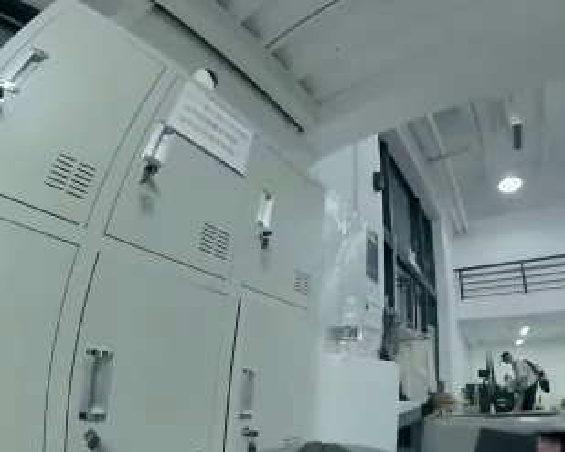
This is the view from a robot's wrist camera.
Query: depth of the lockers at 86,335
In meters, please. Answer in JSON.
Result: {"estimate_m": 0.35}
